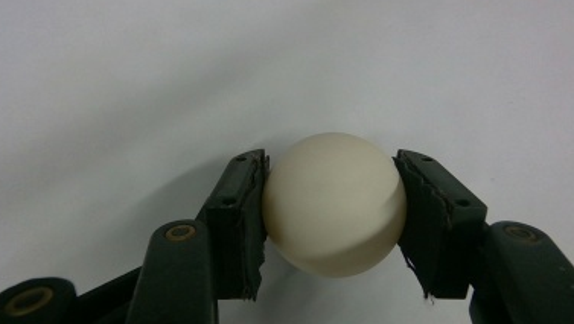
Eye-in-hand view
Q1. What's the camera's distance to the white table sheet at (297, 52) (cm)? Just the number.
A1. 13.6

Q2. Which sits further from the lens, the surface at (191, 76) or the cream-white ball at (332, 203)?
A2. surface at (191, 76)

Q3. Is it more than 3 cm from the camera to the surface at (198, 271)?
A3. Yes.

